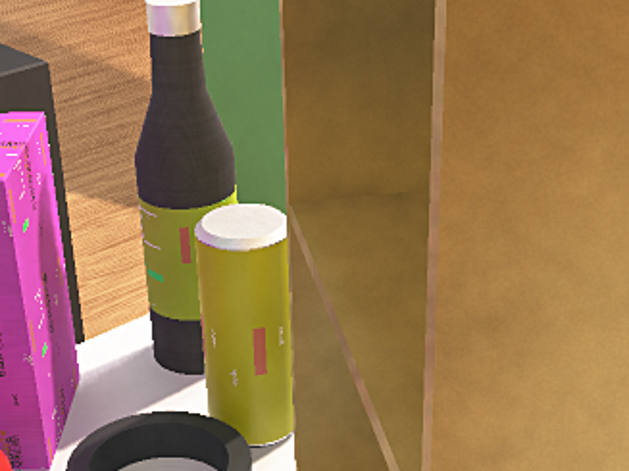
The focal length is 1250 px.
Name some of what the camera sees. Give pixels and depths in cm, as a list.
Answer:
- bottle [177, 177]: 72.7 cm
- box [10, 285]: 64.3 cm
- can [247, 320]: 67.1 cm

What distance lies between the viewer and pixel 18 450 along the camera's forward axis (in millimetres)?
689

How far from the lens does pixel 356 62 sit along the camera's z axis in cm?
50.0

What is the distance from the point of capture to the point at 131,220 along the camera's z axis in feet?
8.656

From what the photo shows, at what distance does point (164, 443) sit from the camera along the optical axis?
2.300 ft
